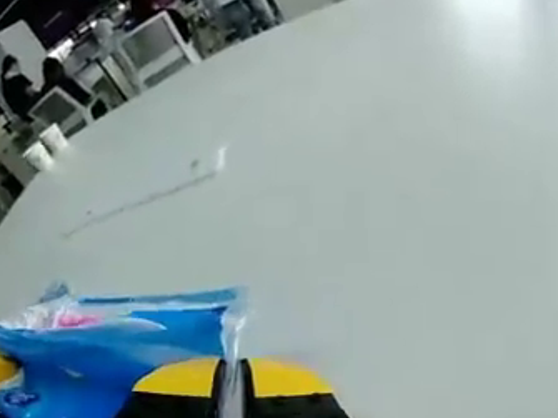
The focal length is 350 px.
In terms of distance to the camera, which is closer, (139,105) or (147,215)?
(147,215)

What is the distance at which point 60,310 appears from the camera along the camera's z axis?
15.4cm

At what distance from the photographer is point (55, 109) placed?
238.4cm

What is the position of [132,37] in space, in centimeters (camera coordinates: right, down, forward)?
(-97.8, -119.7, 207.0)

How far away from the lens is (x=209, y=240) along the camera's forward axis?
12.80 inches

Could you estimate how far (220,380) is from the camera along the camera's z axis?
93 mm

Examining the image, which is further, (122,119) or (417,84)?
(122,119)

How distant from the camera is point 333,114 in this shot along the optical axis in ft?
1.300

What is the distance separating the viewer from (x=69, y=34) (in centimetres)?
269.3

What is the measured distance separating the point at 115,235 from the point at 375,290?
32.9cm

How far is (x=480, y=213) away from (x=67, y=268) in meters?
0.466

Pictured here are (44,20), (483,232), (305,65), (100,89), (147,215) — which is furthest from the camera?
(100,89)

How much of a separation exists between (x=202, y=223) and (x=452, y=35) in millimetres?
434

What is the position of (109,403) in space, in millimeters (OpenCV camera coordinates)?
(-72, 88, 125)

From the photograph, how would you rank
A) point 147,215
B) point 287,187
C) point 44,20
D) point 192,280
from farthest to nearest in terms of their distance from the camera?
point 44,20 > point 147,215 > point 287,187 > point 192,280

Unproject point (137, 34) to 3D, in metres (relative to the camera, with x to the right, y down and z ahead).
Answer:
(-0.938, -1.213, 2.061)

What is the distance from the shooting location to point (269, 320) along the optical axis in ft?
0.773

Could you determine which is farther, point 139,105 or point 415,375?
point 139,105

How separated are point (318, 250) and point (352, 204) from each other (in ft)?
0.165

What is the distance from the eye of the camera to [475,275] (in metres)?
0.194

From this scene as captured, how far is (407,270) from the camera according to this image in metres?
0.220

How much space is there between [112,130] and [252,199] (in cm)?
62.2

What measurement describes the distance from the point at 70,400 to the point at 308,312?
0.513 feet
